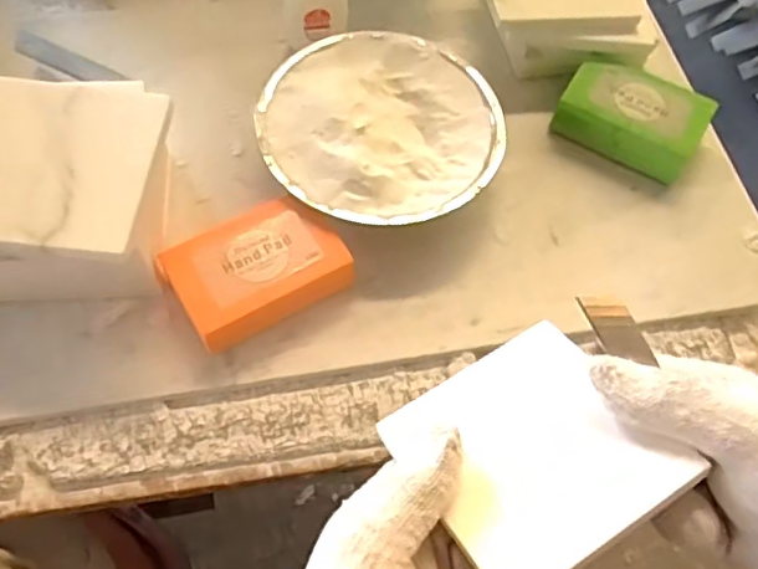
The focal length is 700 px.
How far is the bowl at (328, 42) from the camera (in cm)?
44.9
